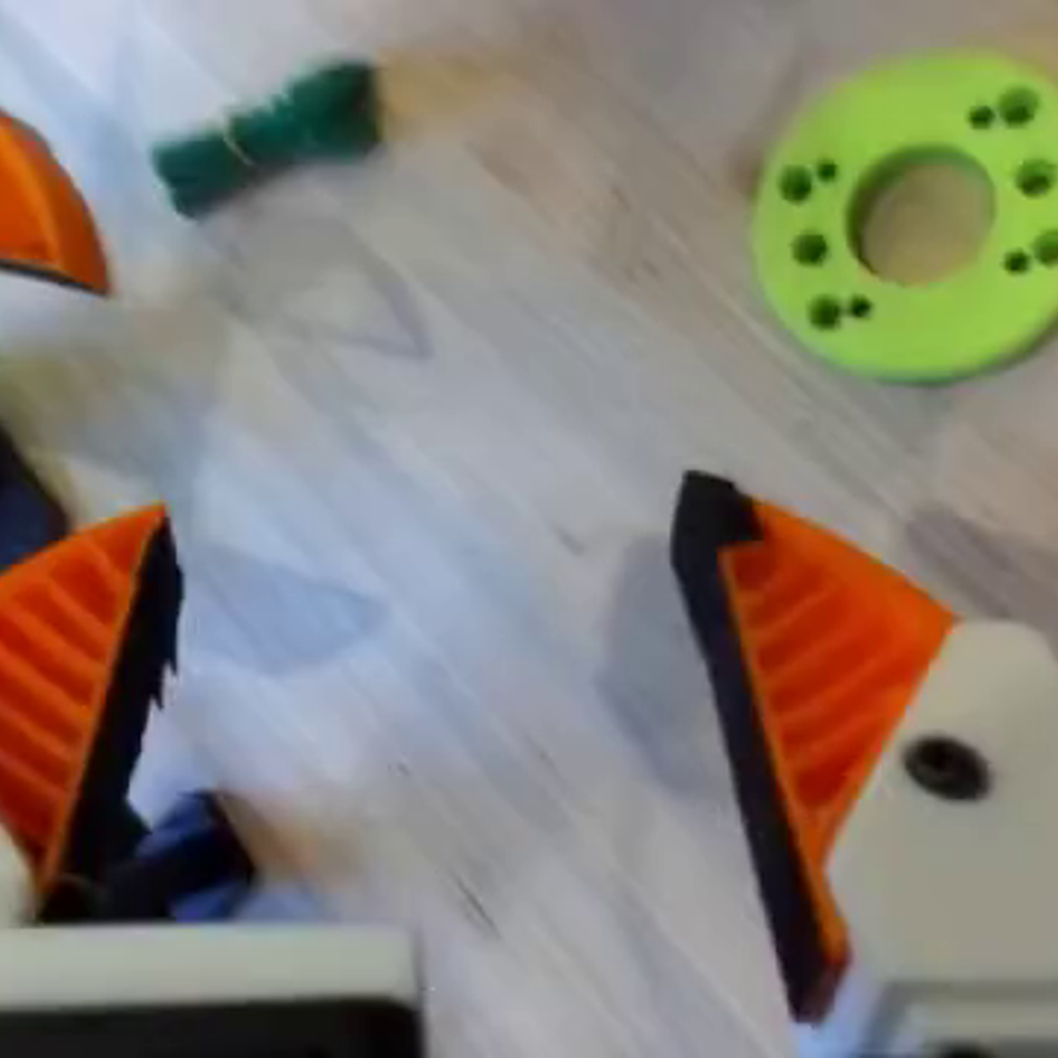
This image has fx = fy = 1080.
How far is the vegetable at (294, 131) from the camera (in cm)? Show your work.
True size ≈ 9.6 cm
Edge pixels: (169, 191), (377, 93)
Size in pixels = √((377 − 169)² + (191 − 93)²) = 230 px
Distance from the camera = focal length × true size / size in pixels = 1080 × 9.6 / 230 = 45.1 cm
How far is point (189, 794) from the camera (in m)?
0.469
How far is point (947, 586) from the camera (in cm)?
32.2
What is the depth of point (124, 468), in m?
0.490
